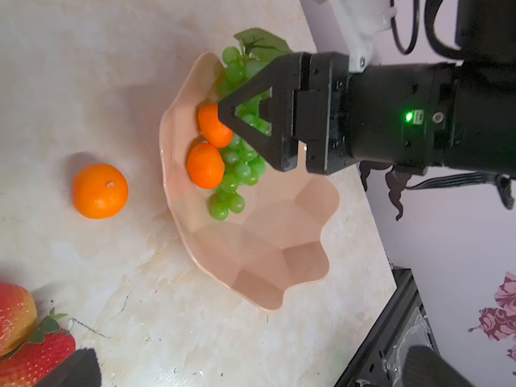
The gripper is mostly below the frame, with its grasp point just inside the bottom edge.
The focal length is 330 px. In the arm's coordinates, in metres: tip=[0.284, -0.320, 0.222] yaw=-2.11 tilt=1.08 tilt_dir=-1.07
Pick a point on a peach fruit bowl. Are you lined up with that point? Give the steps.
Peach fruit bowl: at (263, 252)
Where the gripper would land if lowered straight down: (53, 346)
Gap right in the image ≈ 0.190 m
Gap up in the image ≈ 0.085 m
Image right, in the arm's axes = (cos(yaw), sin(yaw)) = (cos(-2.11), sin(-2.11)) = (-0.513, -0.858)
Image up, in the arm's axes = (-sin(yaw), cos(yaw)) = (0.858, -0.513)
Move = gap right * image right + gap up * image up = 0.190 * (-0.513, -0.858) + 0.085 * (0.858, -0.513) = (-0.025, -0.207) m
New position = tip + move = (0.284, -0.320) + (-0.025, -0.207) = (0.259, -0.527) m
Length of the move = sqrt((-0.025)^2 + (-0.207)^2) = 0.209 m
Lined up (within 0.02 m)? 0.209 >= 0.02, so no
